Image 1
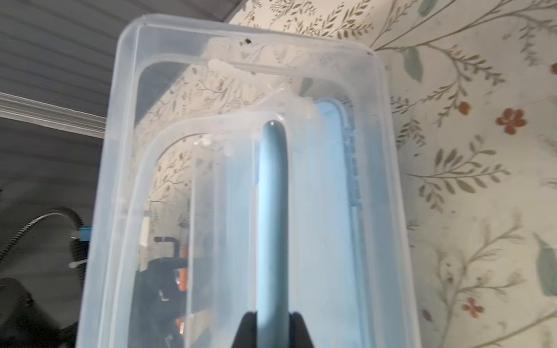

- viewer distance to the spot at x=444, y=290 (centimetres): 22.0
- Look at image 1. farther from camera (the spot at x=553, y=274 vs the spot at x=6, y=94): spot at x=6, y=94
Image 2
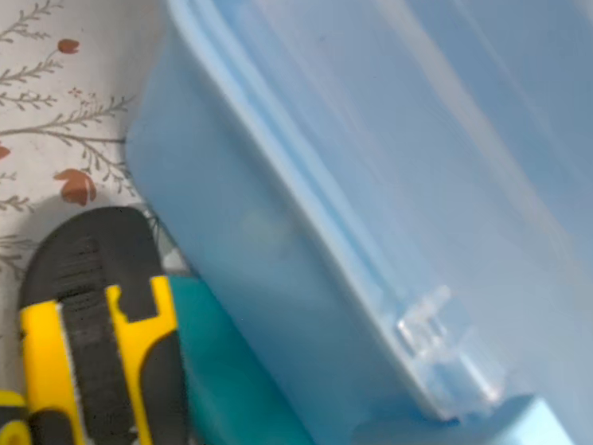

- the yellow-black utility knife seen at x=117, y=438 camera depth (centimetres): 12.0
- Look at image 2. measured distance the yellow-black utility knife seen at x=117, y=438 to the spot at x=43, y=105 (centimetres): 9.7
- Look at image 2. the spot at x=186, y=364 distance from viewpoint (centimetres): 14.2
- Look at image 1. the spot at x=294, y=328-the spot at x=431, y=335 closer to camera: spot at x=294, y=328
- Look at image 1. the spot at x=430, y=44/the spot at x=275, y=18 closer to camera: spot at x=430, y=44
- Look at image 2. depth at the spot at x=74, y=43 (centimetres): 17.3
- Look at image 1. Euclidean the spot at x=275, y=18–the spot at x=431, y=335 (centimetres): 39.4
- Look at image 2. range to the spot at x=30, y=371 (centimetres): 11.6
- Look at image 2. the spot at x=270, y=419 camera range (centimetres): 14.8
